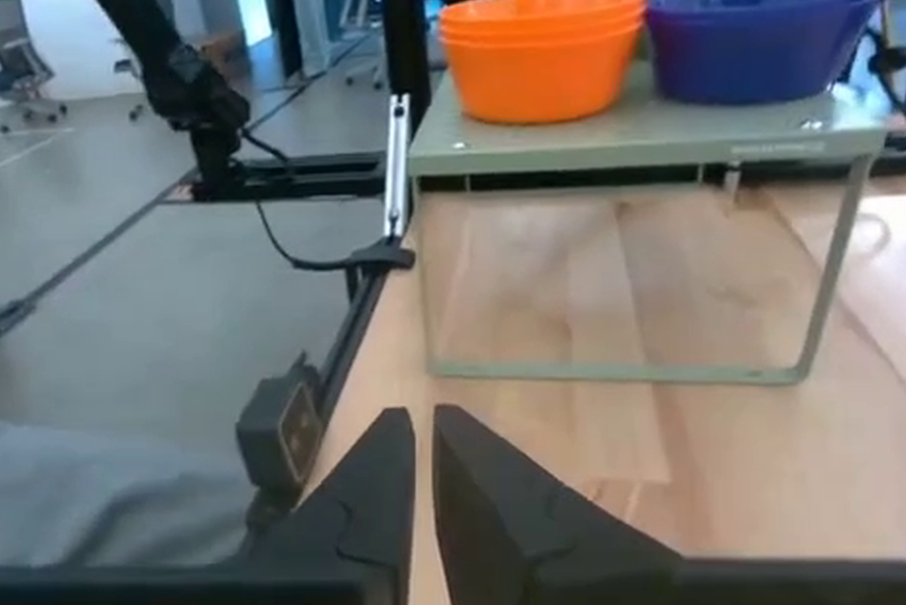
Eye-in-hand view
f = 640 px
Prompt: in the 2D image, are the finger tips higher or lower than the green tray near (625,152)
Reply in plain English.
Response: The finger tips are lower in the 2D image.

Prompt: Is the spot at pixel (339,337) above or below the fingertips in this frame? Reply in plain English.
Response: In the frame, the spot at pixel (339,337) is above the fingertips.

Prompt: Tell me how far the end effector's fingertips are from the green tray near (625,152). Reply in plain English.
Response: Something like 27.9 cm.

